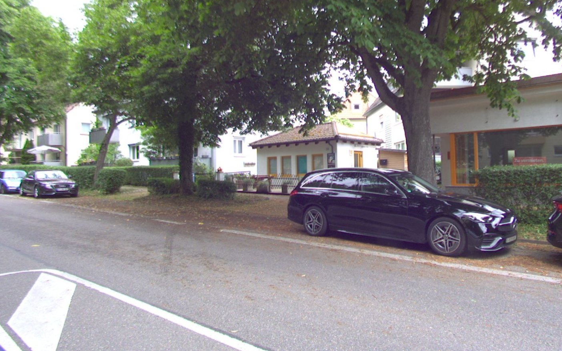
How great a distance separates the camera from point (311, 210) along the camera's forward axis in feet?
27.6

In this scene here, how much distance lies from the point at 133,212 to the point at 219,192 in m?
3.31

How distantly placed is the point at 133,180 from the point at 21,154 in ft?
97.5

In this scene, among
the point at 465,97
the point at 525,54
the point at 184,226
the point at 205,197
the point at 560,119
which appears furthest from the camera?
the point at 205,197

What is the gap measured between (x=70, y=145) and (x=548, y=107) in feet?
148

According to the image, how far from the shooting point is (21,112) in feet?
119

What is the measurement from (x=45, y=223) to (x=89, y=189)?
511 inches

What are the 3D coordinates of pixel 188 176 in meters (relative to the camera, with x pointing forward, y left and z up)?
(17.15, 3.85, -0.02)

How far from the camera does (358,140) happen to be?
21615 millimetres

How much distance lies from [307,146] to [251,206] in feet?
26.0

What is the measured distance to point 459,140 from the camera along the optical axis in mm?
15051

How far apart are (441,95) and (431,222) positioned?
860 centimetres

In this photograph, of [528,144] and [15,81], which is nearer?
[528,144]

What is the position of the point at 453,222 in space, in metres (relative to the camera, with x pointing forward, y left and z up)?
(6.27, -2.78, -0.73)

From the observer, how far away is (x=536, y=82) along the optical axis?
38.6ft

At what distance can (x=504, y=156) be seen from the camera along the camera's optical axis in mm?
17749

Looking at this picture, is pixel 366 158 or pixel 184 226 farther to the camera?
pixel 366 158

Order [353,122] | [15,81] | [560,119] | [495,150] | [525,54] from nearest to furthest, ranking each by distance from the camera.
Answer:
[525,54] → [560,119] → [495,150] → [15,81] → [353,122]

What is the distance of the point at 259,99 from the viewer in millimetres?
16104

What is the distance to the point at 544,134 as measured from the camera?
16.3m

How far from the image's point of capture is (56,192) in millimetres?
20806

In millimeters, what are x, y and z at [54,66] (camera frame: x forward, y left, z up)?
(14641, 7917, 3739)
